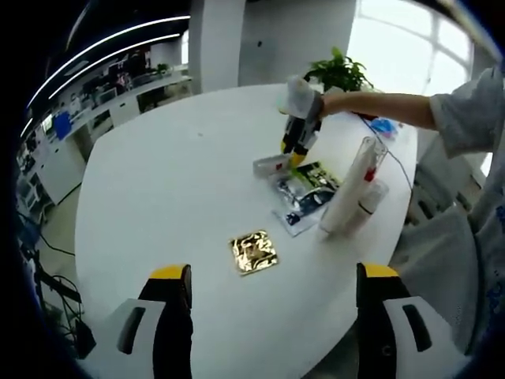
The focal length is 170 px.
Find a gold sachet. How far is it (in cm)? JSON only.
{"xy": [254, 251], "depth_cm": 24.7}
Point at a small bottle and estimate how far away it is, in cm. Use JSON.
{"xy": [271, 165], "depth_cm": 35.2}
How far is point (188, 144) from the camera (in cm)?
43.7
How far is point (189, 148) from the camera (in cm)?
42.1
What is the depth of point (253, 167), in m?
0.35
